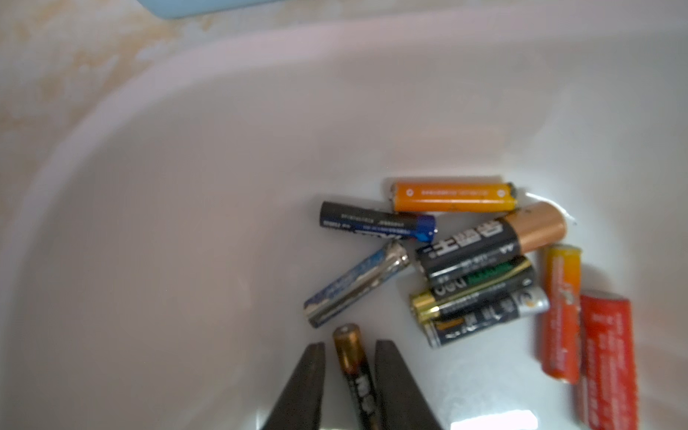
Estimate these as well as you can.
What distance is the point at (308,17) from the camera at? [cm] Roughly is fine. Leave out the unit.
11
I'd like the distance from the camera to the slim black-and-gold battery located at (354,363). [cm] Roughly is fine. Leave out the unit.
9
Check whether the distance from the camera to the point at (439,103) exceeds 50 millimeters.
yes
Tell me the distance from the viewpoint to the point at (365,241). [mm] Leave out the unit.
101
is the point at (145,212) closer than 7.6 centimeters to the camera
no
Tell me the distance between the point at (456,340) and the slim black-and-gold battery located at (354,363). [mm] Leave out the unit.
38
